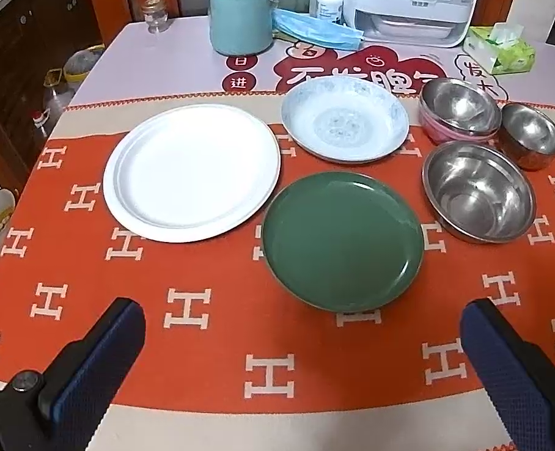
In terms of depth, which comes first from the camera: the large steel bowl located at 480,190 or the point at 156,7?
large steel bowl located at 480,190
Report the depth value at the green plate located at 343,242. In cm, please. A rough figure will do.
41
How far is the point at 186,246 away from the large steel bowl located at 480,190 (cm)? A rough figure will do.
37
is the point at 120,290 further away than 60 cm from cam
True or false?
False
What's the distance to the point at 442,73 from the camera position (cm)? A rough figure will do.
60
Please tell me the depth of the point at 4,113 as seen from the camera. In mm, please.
1140
